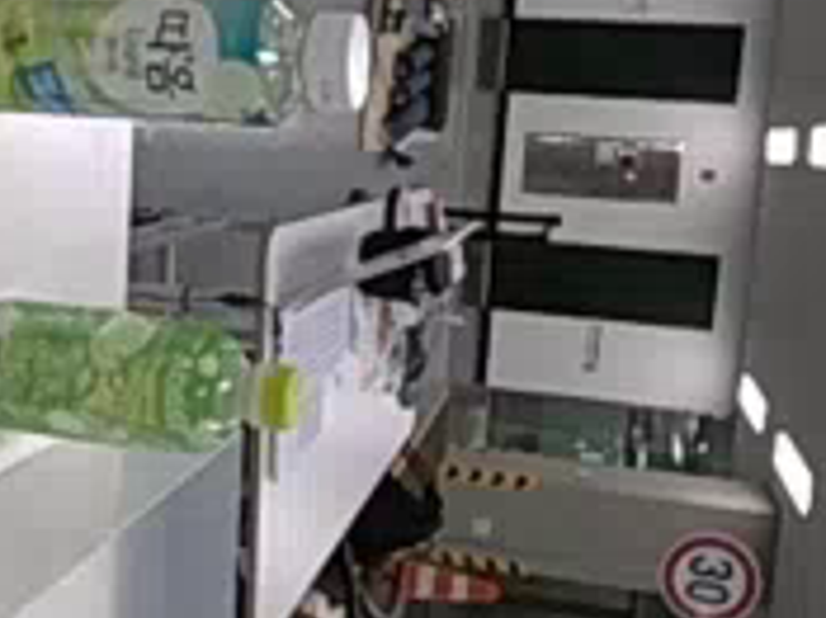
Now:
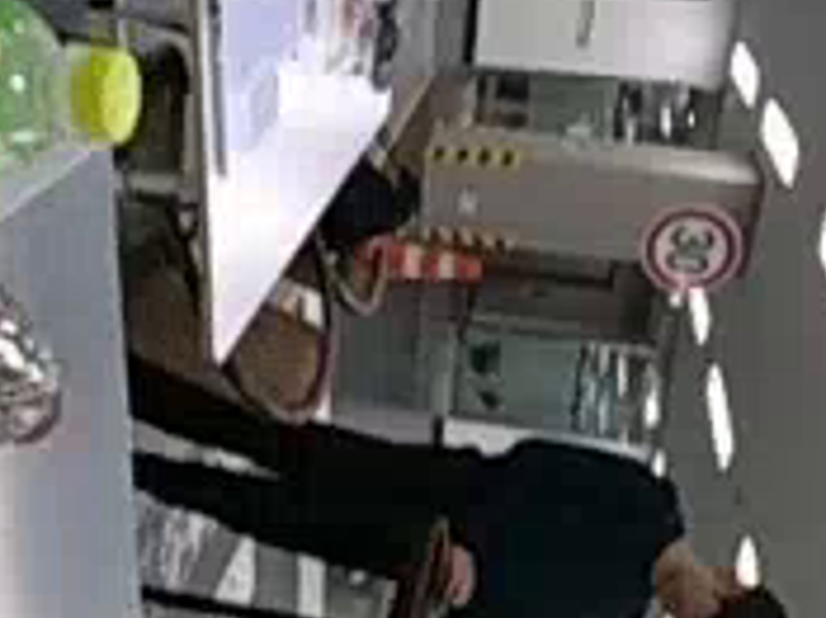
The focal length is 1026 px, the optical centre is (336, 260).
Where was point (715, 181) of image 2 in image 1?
[730, 510]
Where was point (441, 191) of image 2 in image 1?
[456, 511]
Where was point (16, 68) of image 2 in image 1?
[226, 376]
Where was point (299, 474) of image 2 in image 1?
out of view
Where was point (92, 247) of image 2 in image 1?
[219, 519]
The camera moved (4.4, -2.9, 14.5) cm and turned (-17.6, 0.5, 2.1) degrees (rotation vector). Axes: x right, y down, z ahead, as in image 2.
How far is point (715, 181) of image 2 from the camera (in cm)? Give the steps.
Match in image 1: (730, 510)
Lens distortion: small
Without the rotation = (730, 510) rotated by (17.6, -0.5, -2.1) degrees = (713, 176)
Disparity in y = 176 - 181 = -5 px, too small to triangulate
Depth ~ 786.9 cm
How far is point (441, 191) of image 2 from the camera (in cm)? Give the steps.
Match in image 1: (456, 511)
Lens distortion: small
Without the rotation = (456, 511) rotated by (17.6, -0.5, -2.1) degrees = (447, 187)
Disparity in x = 447 - 441 = 6 px, too small to triangulate
Depth ~ 853.7 cm
